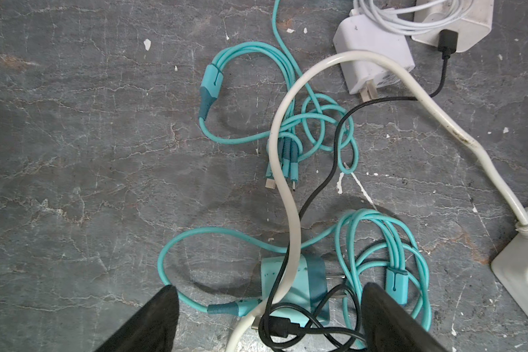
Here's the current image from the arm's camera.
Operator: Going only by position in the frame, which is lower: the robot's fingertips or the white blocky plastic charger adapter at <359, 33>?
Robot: the robot's fingertips
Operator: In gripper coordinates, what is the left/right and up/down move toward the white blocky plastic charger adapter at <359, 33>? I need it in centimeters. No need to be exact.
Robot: right 7 centimeters and up 10 centimeters
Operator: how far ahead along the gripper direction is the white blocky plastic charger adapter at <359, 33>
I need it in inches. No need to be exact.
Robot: 6 inches
